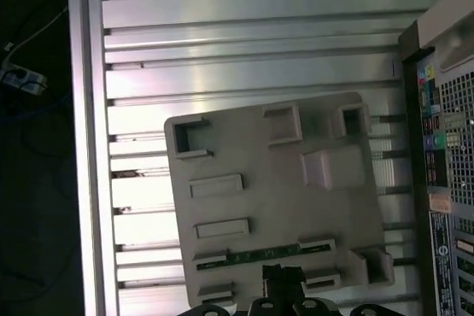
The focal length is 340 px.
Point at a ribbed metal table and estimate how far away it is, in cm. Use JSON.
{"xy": [246, 19], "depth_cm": 37.6}
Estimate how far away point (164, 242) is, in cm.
36.5
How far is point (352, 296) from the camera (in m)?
0.367
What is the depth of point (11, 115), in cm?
115.2
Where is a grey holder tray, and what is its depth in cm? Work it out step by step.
Pixel: (271, 199)
Edge pixels: (175, 218), (376, 188)
Span in pixels = √((376 − 175)² + (218 − 188)²) = 203 px
True span ≈ 21.7 cm
Depth = focal length × true span ÷ span in pixels = 340 × 21.7 ÷ 203 = 36.3 cm
